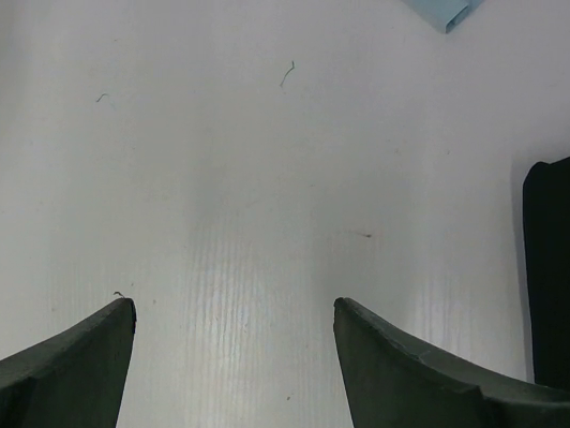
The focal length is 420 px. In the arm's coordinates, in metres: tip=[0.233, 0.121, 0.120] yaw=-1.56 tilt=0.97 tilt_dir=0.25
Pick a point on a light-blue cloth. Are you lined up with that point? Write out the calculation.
Light-blue cloth: at (445, 15)
Spot straight below the gripper: (293, 293)
Offset right in the image ~ 0.086 m
Offset up in the image ~ 0.149 m
Image right, in the arm's axes = (cos(yaw), sin(yaw)) = (cos(-1.56), sin(-1.56)) = (0.011, -1.000)
Image up, in the arm's axes = (-sin(yaw), cos(yaw)) = (1.000, 0.011)
Move = offset right * image right + offset up * image up = 0.086 * (0.011, -1.000) + 0.149 * (1.000, 0.011) = (0.150, -0.084) m
Goal = tip + move = (0.233, 0.121) + (0.150, -0.084) = (0.383, 0.037) m
Length of the move = sqrt(0.150**2 + (-0.084)**2) = 0.172 m
Lined up (within 0.02 m)? 0.172 >= 0.02, so no
